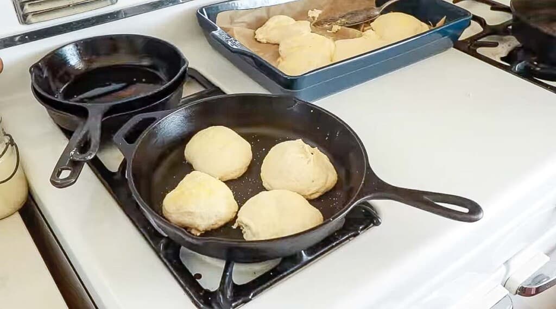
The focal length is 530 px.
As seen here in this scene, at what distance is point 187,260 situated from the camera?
512 millimetres

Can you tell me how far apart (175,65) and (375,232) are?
1.25ft

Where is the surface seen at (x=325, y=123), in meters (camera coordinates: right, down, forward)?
(0.06, -0.04, 0.63)

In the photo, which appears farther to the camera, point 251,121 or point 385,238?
point 251,121

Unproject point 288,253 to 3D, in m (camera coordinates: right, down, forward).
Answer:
(0.01, 0.09, 0.48)

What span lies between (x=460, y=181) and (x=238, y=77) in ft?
1.17

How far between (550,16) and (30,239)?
88cm

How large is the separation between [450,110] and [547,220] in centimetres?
19

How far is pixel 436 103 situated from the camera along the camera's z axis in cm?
74

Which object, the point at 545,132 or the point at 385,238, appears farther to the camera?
the point at 545,132

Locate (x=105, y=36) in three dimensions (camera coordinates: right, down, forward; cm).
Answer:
(-25, -17, 75)

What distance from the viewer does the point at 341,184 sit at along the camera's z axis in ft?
1.97

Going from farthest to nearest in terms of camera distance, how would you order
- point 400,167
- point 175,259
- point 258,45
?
point 258,45
point 400,167
point 175,259

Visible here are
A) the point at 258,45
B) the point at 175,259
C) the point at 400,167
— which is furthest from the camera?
the point at 258,45

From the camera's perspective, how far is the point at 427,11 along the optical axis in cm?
90

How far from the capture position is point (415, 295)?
0.52 m

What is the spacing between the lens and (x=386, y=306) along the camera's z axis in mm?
492

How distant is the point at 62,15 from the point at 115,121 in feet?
0.71

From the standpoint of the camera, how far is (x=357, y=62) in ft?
2.40

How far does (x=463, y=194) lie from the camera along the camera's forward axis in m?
0.58

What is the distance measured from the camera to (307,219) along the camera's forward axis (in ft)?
1.69

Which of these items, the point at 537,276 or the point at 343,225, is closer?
the point at 343,225

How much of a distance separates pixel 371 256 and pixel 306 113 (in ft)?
0.69
